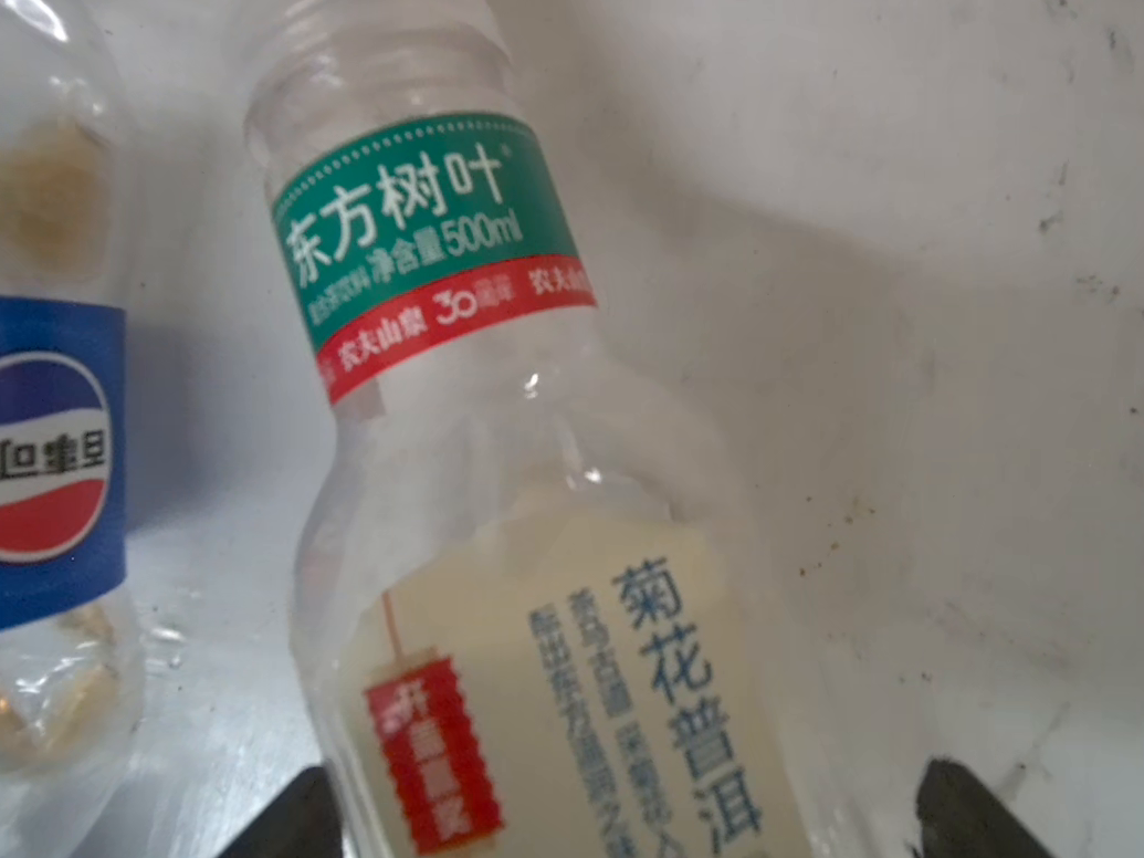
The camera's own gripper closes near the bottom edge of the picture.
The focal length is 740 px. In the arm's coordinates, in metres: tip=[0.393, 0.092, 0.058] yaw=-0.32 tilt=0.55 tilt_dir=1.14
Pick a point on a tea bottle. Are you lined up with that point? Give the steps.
Tea bottle: at (577, 659)
Where the gripper would land: (627, 815)
Gap right in the image ≈ -0.007 m
Gap up in the image ≈ 0.024 m
Image right, in the arm's axes = (cos(yaw), sin(yaw)) = (cos(-0.32), sin(-0.32)) = (0.949, -0.315)
Image up, in the arm's axes = (-sin(yaw), cos(yaw)) = (0.315, 0.949)
Move = gap right · image right + gap up · image up = -0.007 · (0.949, -0.315) + 0.024 · (0.315, 0.949) = (0.001, 0.025) m
Goal = tip + move = (0.393, 0.092) + (0.001, 0.025) = (0.394, 0.117) m
Distance to move = √(0.001² + 0.025²) = 0.025 m
Lined up (within 0.02 m)? 0.025 ≥ 0.02, so no
